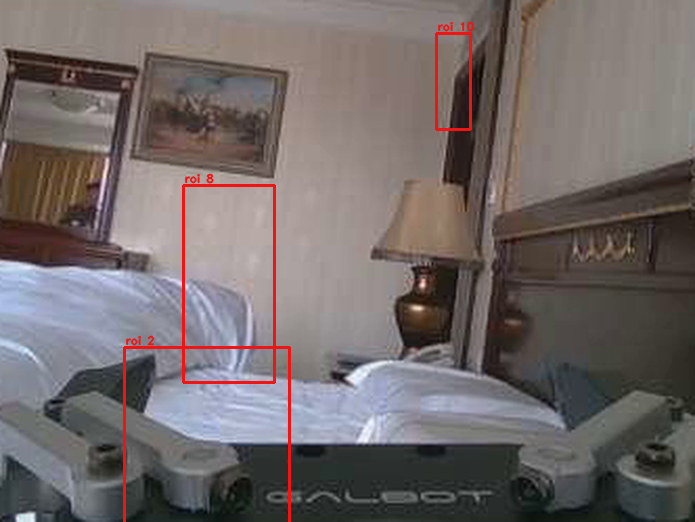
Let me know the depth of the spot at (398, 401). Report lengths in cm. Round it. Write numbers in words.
One hundred ninety-three centimetres
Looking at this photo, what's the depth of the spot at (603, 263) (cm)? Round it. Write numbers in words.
One hundred eighty centimetres
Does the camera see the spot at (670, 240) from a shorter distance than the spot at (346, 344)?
Yes
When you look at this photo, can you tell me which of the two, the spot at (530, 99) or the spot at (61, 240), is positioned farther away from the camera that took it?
The spot at (61, 240)
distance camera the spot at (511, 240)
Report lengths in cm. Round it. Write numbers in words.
Two hundred sixty-one centimetres
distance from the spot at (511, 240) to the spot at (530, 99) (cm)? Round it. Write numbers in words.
Fifty-four centimetres
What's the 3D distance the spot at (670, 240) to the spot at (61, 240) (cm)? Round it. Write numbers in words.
Three hundred twenty-two centimetres
